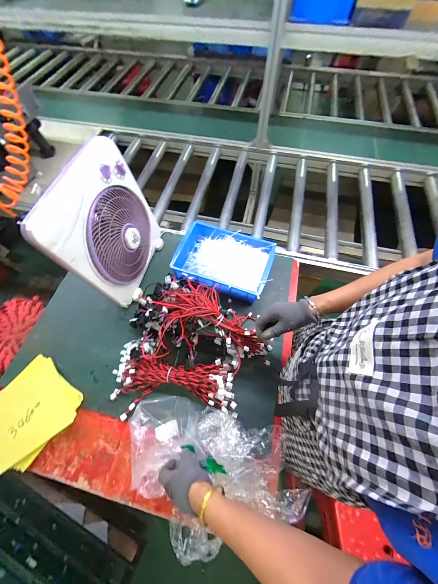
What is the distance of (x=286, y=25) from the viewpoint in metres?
0.782

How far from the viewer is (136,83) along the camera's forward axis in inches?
79.76

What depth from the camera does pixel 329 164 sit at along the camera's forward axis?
1.113m

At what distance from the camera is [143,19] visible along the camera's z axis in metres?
0.818

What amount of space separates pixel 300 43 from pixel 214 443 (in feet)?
4.677

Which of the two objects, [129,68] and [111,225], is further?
[129,68]

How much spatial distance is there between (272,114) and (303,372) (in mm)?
1549

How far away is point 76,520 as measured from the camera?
933 millimetres

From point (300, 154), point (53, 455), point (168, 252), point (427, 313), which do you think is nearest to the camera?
point (427, 313)

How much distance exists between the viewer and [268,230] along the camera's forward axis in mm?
1198

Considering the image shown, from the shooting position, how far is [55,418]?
54.7 cm

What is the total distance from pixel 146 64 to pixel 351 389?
2667mm

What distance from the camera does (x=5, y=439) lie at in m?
0.534

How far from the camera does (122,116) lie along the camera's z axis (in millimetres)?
1480

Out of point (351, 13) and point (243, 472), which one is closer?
point (243, 472)

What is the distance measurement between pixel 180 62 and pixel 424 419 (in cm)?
252.4

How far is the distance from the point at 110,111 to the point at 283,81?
4.829 feet

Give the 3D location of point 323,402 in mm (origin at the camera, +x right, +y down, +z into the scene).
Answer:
(139, 148, 284)

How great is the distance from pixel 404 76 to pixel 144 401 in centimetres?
280.6

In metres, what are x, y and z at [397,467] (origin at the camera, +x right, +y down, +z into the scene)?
(0.151, 0.149, 0.181)

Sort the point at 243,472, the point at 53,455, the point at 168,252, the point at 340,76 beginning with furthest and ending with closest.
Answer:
the point at 340,76 > the point at 168,252 > the point at 53,455 > the point at 243,472

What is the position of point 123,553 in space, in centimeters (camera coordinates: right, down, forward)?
(-39.7, 108.8, 88.6)

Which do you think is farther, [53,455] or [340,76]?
[340,76]
